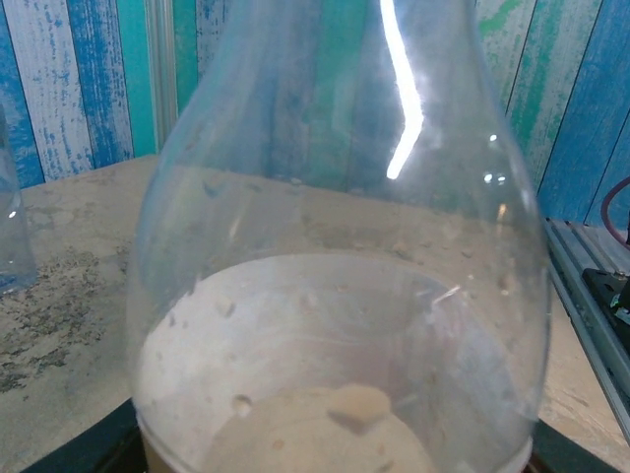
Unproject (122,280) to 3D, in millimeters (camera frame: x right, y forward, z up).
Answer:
(-183, 360, -41)

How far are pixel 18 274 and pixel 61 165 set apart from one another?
35.8 cm

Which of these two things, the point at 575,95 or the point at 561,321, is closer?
the point at 561,321

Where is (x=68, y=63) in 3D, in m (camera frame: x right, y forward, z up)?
(-0.387, 0.592, 0.270)

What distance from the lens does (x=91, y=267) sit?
376 mm

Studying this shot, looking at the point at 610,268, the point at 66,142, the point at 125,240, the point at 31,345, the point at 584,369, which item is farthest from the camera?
the point at 66,142

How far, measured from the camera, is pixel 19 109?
1.761 ft

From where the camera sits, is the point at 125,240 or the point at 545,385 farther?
the point at 125,240

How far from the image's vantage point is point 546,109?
58.0 centimetres

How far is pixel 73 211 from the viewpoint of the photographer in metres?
0.491

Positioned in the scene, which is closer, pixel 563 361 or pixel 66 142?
pixel 563 361

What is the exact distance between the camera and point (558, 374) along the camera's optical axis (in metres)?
0.298

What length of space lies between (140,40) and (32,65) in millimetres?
224

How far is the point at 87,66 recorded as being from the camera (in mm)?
622

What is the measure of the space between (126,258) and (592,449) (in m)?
0.420

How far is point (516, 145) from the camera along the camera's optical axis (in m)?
0.605

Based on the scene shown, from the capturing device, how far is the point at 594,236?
0.584 metres

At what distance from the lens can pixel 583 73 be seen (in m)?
0.548

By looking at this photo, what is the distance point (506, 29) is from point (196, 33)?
54.1cm

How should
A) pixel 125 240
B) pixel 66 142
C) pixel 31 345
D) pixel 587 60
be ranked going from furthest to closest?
1. pixel 66 142
2. pixel 587 60
3. pixel 125 240
4. pixel 31 345

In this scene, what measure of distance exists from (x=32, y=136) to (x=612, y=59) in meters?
0.839

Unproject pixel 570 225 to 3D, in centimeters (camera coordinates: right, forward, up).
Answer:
(41.3, 62.0, 1.9)

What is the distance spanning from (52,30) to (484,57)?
2.115 feet
